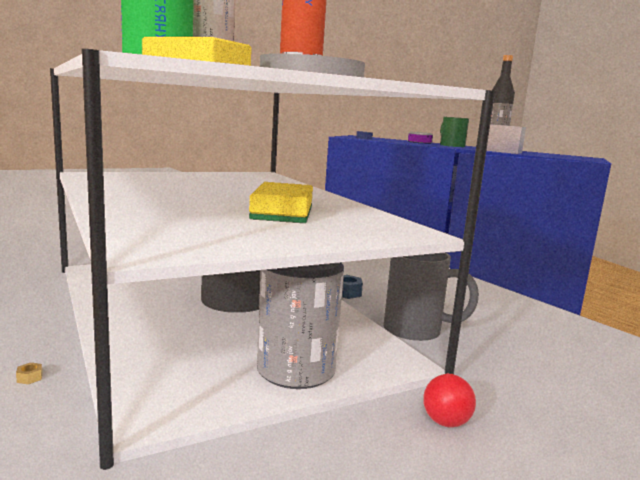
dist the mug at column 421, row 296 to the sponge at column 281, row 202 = 0.199 m
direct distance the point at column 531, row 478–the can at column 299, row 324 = 0.209 m
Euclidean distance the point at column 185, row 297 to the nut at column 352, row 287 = 0.219 m
